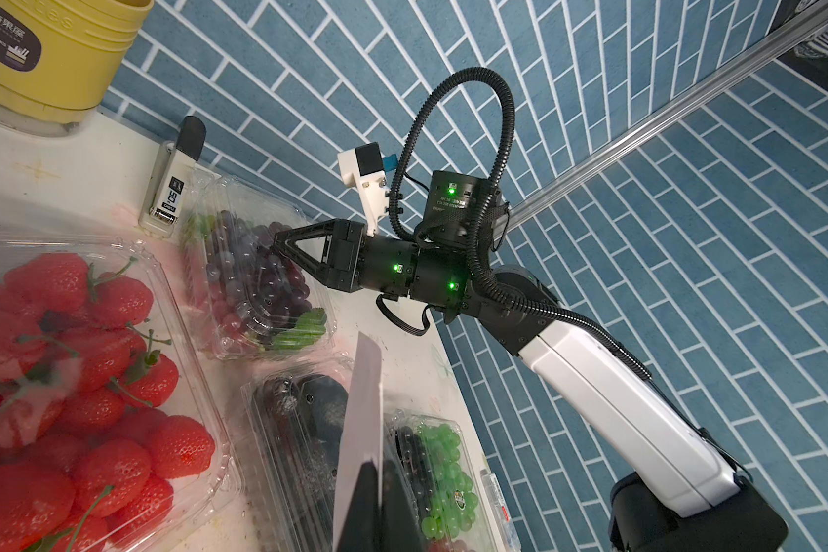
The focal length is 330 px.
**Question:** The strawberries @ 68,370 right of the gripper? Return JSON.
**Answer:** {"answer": false}

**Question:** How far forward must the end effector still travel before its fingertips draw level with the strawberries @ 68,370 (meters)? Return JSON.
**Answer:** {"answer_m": 0.094}

